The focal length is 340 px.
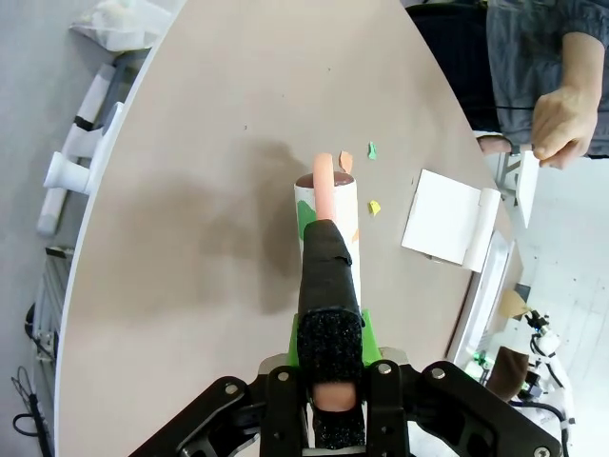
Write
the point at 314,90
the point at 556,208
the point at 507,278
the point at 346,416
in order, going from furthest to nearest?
the point at 556,208, the point at 507,278, the point at 314,90, the point at 346,416

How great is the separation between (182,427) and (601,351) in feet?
15.075

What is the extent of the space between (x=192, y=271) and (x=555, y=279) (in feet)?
14.792

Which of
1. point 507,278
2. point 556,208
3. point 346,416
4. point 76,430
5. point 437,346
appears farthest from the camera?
point 556,208

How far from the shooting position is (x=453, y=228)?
0.414 metres

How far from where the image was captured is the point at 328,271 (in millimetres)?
137

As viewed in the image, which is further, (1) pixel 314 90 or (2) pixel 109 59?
(2) pixel 109 59

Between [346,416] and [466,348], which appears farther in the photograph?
[466,348]

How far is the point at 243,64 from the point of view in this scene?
19.8 centimetres

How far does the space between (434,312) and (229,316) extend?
0.455m

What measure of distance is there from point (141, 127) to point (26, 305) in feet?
3.073

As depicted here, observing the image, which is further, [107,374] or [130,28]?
[130,28]

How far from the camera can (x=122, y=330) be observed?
0.181 metres

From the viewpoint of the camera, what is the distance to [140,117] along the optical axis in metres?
0.161

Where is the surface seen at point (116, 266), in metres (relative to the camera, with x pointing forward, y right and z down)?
(0.172, -0.109, 0.011)

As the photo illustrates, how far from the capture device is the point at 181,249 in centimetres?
20.2

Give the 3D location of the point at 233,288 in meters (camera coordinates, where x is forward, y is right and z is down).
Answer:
(0.240, -0.056, 0.030)

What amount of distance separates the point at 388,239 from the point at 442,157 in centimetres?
16.8

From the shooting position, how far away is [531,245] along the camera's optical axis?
376.4cm

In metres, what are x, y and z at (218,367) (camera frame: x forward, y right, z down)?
(0.245, -0.071, 0.092)

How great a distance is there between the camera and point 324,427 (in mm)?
103

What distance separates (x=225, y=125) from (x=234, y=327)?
0.476ft

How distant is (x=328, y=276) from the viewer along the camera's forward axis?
0.439 ft
